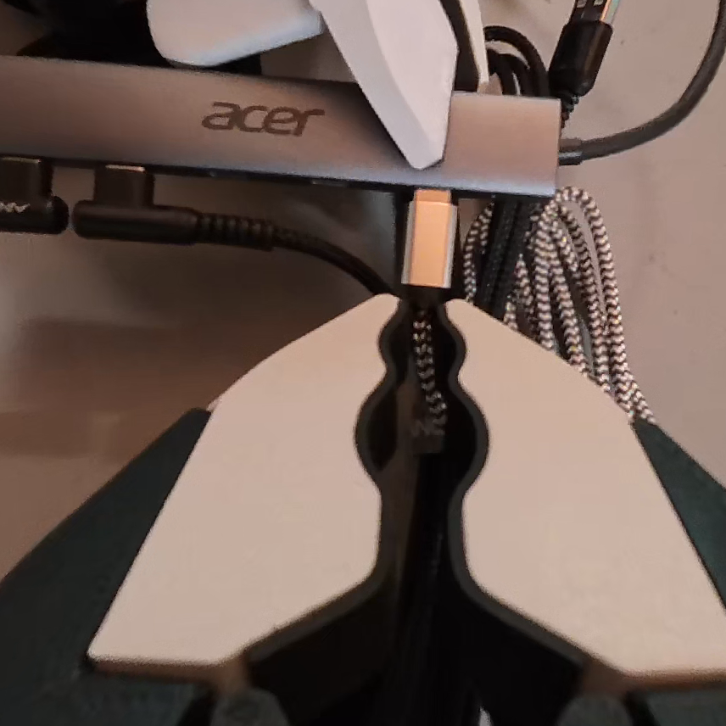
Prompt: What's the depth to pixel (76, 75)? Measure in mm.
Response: About 142 mm from the camera.

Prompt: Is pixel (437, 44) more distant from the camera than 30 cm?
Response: No

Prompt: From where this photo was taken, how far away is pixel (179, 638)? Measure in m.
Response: Maybe 0.069 m.

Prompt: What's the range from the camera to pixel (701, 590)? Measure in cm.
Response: Roughly 7.0 cm from the viewpoint.

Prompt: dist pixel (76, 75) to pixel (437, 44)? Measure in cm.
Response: ~7.3 cm

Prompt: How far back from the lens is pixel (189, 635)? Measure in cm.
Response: 7.0 cm, roughly.

